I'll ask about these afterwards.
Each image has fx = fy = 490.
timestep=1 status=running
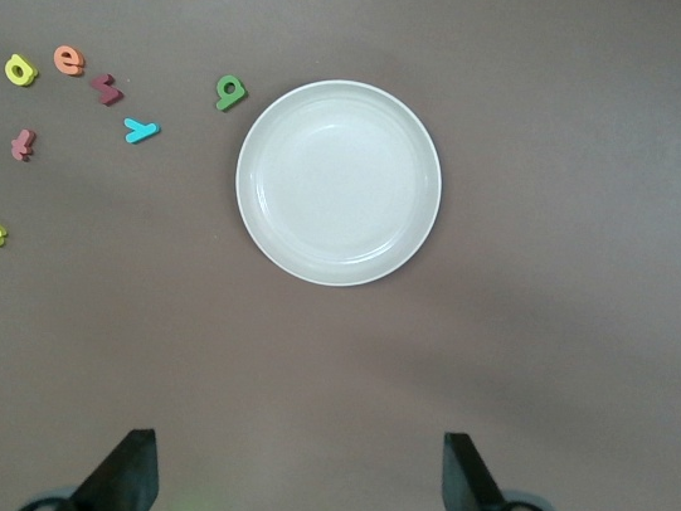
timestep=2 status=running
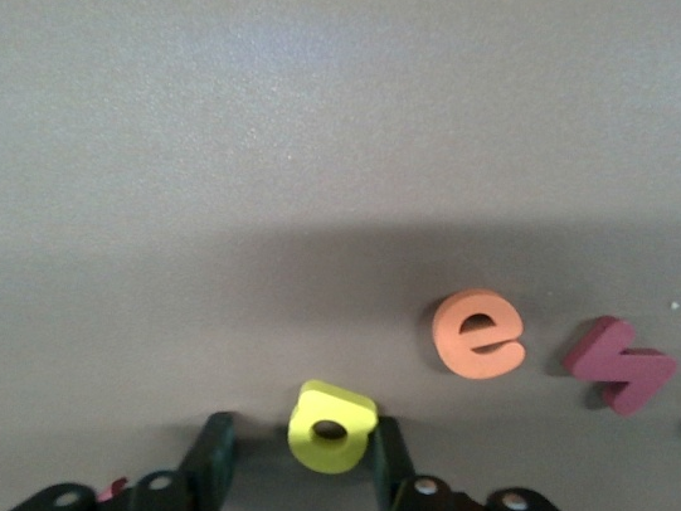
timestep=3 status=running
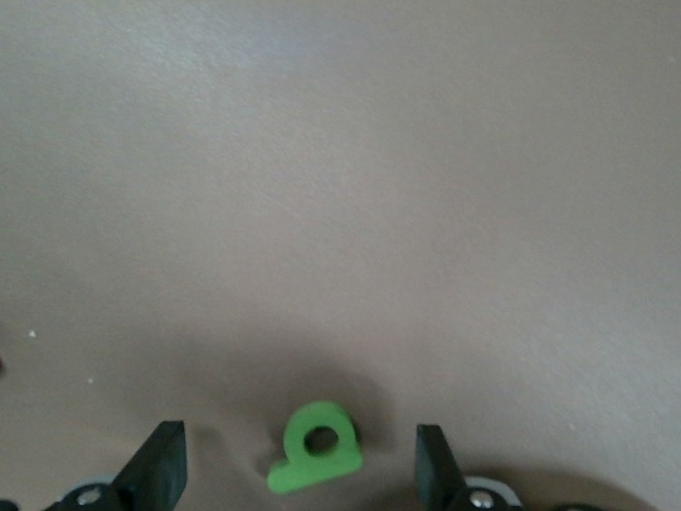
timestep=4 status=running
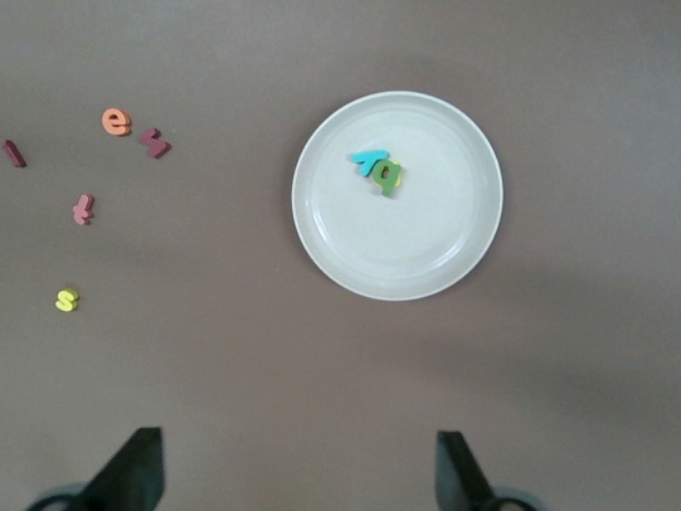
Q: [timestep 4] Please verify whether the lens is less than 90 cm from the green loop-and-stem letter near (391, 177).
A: yes
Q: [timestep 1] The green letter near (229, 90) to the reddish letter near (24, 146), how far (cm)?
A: 22.4
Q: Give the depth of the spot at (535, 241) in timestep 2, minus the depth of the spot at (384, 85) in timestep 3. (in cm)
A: -2.4
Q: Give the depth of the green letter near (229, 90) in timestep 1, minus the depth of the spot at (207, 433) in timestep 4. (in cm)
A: -10.1
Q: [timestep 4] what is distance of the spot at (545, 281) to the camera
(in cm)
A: 48.8
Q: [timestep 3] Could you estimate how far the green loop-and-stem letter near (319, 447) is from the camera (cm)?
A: 16.5
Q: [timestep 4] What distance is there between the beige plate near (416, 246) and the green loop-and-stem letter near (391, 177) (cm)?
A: 7.5
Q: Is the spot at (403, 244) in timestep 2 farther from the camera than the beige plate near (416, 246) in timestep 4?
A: no
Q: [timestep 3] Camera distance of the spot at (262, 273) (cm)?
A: 16.6
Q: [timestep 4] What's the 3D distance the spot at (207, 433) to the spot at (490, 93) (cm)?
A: 48.7
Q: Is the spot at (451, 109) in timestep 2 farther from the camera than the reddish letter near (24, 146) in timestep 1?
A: no
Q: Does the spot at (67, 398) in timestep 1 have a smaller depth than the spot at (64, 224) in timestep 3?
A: no
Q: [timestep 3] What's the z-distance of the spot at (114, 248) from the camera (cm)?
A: 16.4
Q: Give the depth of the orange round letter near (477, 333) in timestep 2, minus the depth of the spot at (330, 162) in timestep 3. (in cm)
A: -2.6
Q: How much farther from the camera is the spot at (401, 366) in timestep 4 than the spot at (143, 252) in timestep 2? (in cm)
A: 38.0
